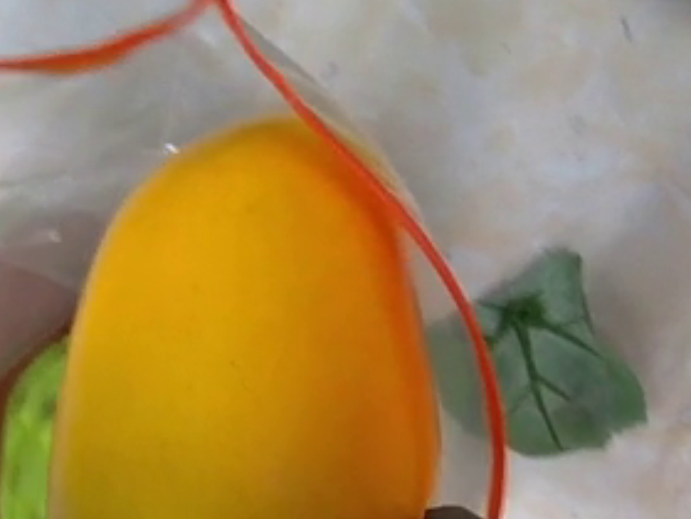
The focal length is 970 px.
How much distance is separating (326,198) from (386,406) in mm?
35

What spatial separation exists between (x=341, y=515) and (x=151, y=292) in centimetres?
4.4

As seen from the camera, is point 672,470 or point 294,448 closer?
point 294,448

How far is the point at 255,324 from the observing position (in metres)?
0.141

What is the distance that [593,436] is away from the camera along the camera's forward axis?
12.15 inches

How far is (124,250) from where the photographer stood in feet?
0.501

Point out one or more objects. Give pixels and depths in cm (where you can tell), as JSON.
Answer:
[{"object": "bumpy green ball", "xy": [28, 468]}, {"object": "yellow mango", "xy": [243, 443], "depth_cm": 13.3}]

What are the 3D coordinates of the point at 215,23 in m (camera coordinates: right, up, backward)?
(-0.043, 0.077, -0.327)

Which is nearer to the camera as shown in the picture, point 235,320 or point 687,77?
point 235,320

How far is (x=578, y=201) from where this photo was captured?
1.035ft

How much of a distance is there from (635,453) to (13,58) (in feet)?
0.797

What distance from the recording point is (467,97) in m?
0.320

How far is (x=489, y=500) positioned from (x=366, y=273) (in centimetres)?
17.6

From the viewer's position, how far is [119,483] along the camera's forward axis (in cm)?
13.3

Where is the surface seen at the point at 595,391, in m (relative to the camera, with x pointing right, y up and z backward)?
(0.077, -0.041, -0.310)

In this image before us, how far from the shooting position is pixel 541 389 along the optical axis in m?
0.310

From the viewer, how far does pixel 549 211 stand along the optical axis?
316 mm

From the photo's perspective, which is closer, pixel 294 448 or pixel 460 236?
pixel 294 448
